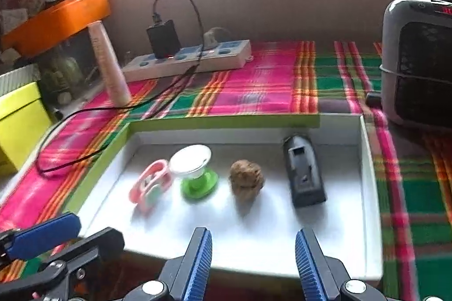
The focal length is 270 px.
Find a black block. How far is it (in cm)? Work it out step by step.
Pixel: (303, 175)
Endpoints: (287, 173), (319, 167)
Size in the image = √((319 - 287)² + (173 - 167)²) = 33 px
Physical size ≈ 2.5 cm
Depth = focal length · physical size / size in the image = 270 · 2.5 / 33 = 20.5 cm
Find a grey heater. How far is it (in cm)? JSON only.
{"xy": [435, 65], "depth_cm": 18.8}
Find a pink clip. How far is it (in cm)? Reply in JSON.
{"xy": [150, 183], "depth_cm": 22.6}
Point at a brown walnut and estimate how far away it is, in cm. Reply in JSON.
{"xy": [246, 177], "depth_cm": 20.4}
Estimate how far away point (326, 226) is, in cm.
18.9
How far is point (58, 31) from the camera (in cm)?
38.3
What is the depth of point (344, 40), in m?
0.458
